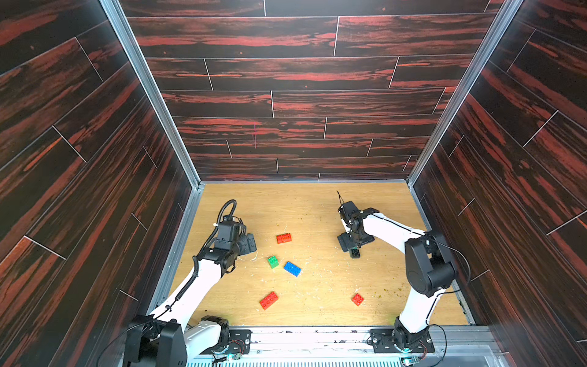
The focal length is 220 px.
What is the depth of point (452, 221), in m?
0.944
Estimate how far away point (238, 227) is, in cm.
68.6
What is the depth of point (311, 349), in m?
0.738
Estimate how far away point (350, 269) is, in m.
0.919
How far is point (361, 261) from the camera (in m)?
0.944
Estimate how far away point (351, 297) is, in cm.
85.0
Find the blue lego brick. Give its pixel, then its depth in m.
(295, 270), 0.894 m
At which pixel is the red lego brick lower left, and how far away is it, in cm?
(268, 301), 82.2 cm
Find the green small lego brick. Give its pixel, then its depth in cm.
(273, 262), 89.8 cm
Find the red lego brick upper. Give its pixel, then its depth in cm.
(281, 238), 98.6 cm
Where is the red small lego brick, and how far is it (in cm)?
(357, 299), 82.6 cm
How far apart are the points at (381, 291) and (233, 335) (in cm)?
56.3
